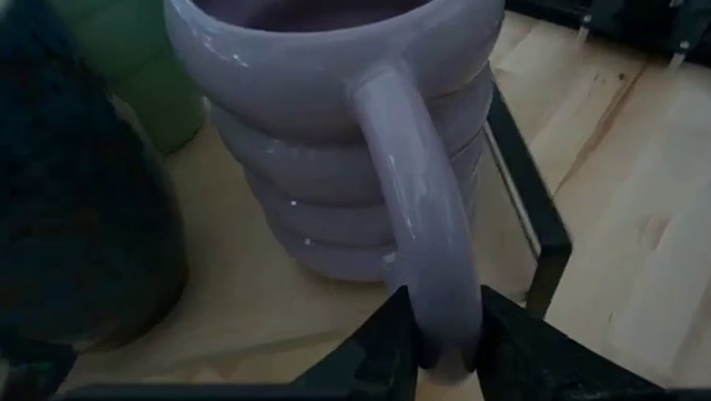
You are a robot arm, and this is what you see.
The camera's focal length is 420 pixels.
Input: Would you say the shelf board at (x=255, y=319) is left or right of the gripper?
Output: Left.
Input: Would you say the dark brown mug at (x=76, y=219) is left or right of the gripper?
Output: Left.
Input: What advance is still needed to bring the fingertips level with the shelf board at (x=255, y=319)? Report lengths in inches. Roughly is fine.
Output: Approx. 2 in.
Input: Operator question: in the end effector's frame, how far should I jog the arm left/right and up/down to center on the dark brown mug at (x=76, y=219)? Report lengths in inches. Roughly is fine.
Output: 4 in to the left, 1 in up.
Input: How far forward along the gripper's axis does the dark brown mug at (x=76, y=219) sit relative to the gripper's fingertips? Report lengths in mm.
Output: Approx. 6 mm.
